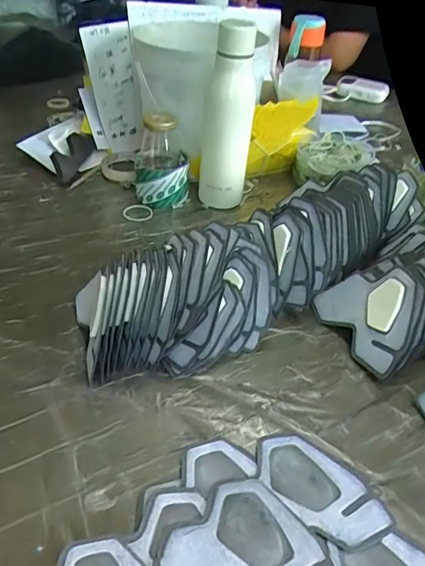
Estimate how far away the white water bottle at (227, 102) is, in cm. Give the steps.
Opposite edges: (242, 19), (215, 209)
True size ≈ 27.5 cm
Size in the image = √((242 − 215)² + (209 − 19)²) = 192 px
Focal length ≈ 450 px
Distance = focal length × true size / size in the image = 450 × 27.5 / 192 = 64.5 cm
